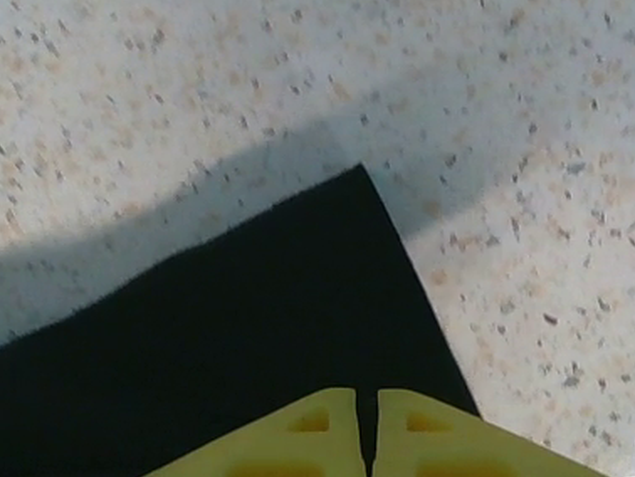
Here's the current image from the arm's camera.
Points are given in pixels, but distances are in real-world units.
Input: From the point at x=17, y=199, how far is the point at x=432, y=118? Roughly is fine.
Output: Roughly 11 centimeters.
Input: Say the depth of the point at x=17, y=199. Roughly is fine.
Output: That's 18 centimeters.
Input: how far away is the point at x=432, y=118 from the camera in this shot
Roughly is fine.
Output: Close to 16 centimeters.
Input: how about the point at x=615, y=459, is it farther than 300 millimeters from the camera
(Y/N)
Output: N
